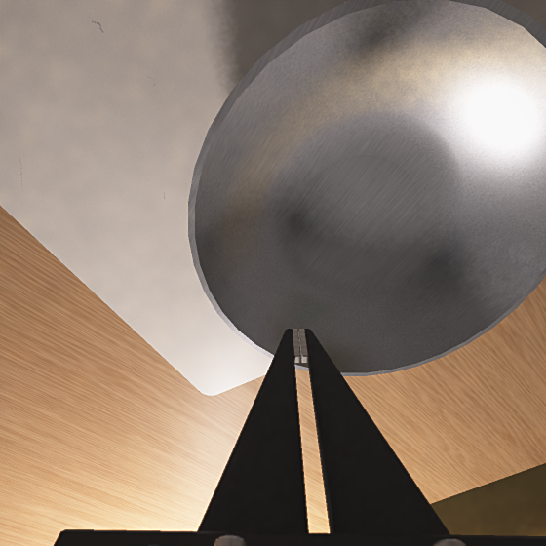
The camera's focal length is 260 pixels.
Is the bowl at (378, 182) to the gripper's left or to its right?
right

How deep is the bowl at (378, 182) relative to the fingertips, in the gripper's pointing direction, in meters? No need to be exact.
0.06 meters

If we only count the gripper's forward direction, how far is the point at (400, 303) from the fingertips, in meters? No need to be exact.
0.05 meters

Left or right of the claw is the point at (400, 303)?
right

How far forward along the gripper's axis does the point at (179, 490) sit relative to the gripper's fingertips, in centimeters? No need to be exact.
6 centimeters

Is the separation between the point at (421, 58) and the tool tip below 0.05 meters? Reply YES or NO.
NO

